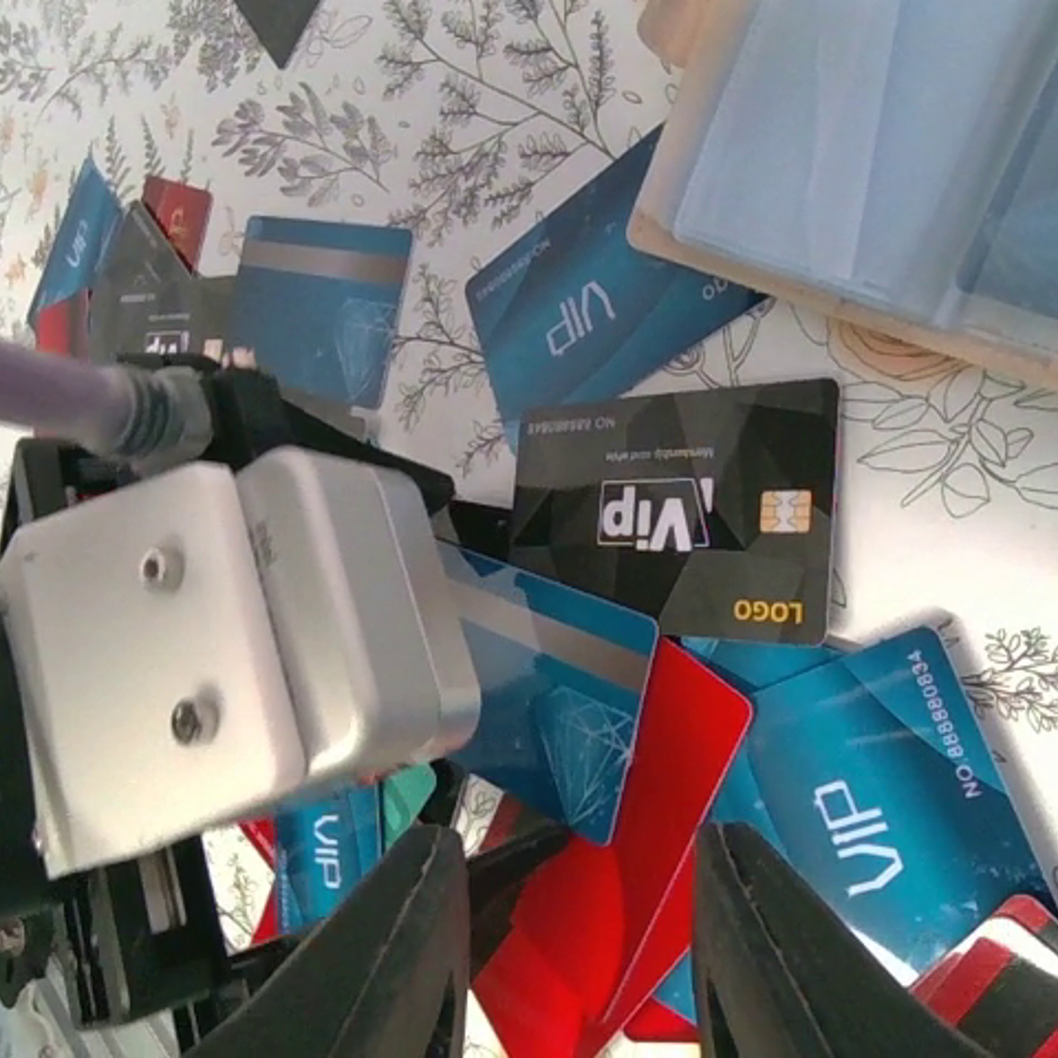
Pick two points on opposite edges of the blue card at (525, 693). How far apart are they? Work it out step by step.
Physical size ≈ 5.3 cm
Edges: (502, 787), (554, 582)
Size in the image = √((554 − 502)² + (787 − 582)²) = 211 px
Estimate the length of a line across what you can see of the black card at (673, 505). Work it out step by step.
Physical size ≈ 5.4 cm
Edges: (666, 634), (680, 394)
Size in the image = √((680 − 666)² + (634 − 394)²) = 240 px
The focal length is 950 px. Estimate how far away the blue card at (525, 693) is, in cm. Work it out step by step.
Depth = focal length × physical size ÷ size in the image = 950 × 5.3 ÷ 211 = 23.9 cm
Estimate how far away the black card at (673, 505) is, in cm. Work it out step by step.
Depth = focal length × physical size ÷ size in the image = 950 × 5.4 ÷ 240 = 21.4 cm
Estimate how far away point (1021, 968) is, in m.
0.15
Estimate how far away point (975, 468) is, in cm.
17.3
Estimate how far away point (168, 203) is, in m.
0.37
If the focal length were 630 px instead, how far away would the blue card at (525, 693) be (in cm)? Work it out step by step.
Depth = focal length × physical size ÷ size in the image = 630 × 5.3 ÷ 211 = 15.8 cm
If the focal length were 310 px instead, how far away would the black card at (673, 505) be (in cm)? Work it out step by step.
Depth = focal length × physical size ÷ size in the image = 310 × 5.4 ÷ 240 = 7.0 cm
